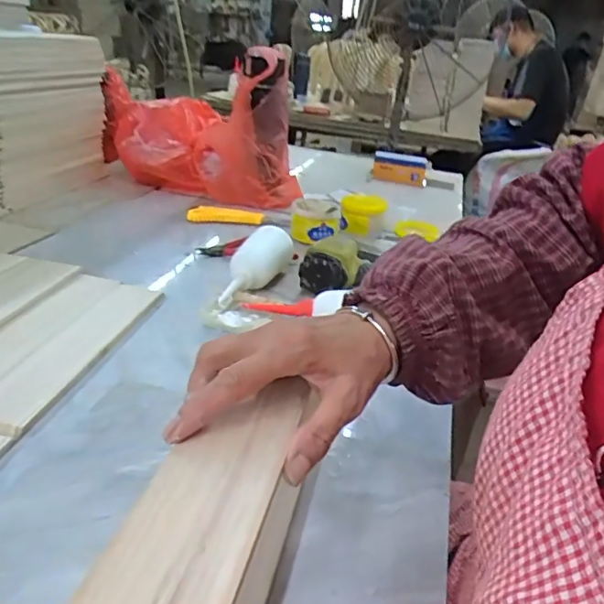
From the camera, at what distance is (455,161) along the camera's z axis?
2.204m

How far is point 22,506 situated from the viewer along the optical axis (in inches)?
14.02

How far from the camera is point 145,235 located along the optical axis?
2.748ft

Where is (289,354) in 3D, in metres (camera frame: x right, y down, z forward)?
(-0.007, 0.029, 0.295)

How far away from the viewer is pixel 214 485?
253mm

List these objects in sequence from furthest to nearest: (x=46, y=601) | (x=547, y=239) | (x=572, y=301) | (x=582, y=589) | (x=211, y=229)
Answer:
(x=211, y=229), (x=547, y=239), (x=46, y=601), (x=572, y=301), (x=582, y=589)

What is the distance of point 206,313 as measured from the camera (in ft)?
2.016

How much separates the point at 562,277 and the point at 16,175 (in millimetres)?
834

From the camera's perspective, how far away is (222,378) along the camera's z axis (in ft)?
0.935

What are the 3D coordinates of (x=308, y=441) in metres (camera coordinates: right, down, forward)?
(0.004, 0.074, 0.283)

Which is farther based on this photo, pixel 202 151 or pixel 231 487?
pixel 202 151

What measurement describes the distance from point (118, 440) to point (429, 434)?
10.55 inches

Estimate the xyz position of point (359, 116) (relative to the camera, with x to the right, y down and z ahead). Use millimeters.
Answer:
(236, -763, 2189)

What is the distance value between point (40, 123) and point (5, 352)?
526mm

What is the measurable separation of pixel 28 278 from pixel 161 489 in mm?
478

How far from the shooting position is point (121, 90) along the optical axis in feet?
3.945

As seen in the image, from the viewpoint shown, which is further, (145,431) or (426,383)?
(145,431)

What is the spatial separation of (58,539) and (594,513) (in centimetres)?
31.5

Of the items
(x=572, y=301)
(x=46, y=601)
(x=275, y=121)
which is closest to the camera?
(x=572, y=301)

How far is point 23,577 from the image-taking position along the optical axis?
1.024ft

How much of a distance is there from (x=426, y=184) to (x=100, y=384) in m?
1.040

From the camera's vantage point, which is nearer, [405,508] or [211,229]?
[405,508]

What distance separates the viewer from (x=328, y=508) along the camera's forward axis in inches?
14.93
